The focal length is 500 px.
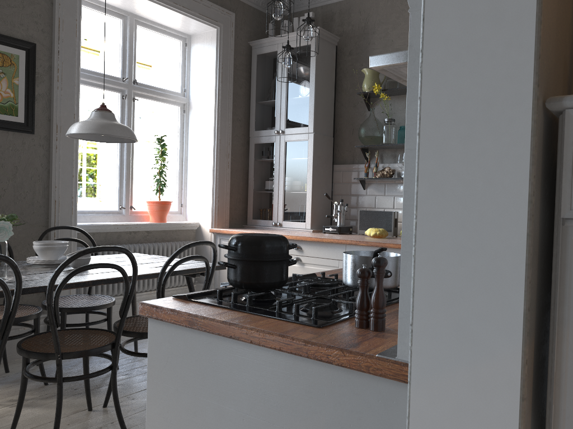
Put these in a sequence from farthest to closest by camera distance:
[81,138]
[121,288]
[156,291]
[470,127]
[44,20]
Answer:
[121,288] → [44,20] → [81,138] → [156,291] → [470,127]

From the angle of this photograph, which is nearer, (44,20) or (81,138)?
(81,138)

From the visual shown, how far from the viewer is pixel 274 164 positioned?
16.0ft

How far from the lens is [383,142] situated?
442 centimetres

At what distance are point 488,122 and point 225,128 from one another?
4303 mm

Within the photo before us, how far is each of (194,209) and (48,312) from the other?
2894 mm

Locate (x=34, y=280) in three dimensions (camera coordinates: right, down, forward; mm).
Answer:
(-1279, 308, 2319)

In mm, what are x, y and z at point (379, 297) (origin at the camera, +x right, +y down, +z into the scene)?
(152, 178, 1060)

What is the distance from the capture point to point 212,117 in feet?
15.6

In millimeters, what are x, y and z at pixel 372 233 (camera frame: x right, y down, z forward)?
(535, 159, 4079)

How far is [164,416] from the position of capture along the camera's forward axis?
1247mm

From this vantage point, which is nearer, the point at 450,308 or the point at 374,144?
the point at 450,308

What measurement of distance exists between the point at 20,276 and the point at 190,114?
3288 mm

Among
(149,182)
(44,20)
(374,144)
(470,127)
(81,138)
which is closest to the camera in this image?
(470,127)

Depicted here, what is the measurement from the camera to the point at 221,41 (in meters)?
4.76

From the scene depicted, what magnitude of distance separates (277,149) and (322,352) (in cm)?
402

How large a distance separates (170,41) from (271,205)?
18.6ft

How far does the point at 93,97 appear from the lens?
7954 mm

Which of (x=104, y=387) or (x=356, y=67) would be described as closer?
(x=104, y=387)

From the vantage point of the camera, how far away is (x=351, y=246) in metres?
3.85

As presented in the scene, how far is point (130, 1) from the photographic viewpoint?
4.14 m

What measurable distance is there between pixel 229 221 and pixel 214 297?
365 cm

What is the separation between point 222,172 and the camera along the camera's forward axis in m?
4.83
